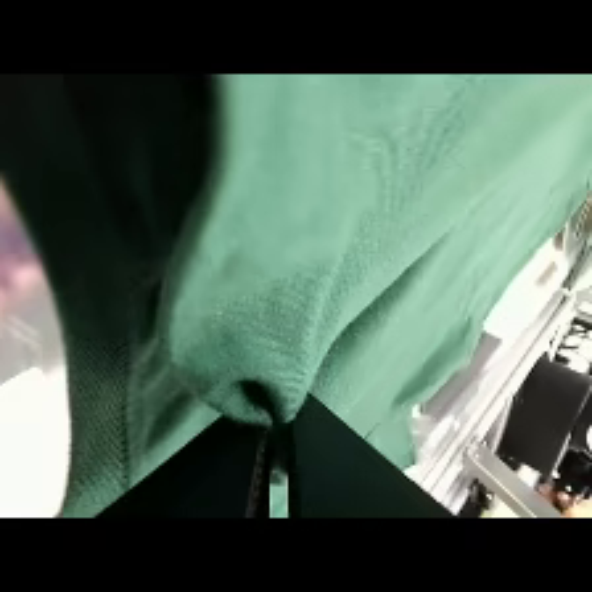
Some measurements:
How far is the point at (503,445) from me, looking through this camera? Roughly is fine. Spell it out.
Eighty-two centimetres
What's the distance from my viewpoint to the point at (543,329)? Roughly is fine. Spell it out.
Eighty-three centimetres
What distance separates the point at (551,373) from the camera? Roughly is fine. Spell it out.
Seventy-seven centimetres
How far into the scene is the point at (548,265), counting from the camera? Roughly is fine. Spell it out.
Seventy-three centimetres
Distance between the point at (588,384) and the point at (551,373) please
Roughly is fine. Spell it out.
Four centimetres
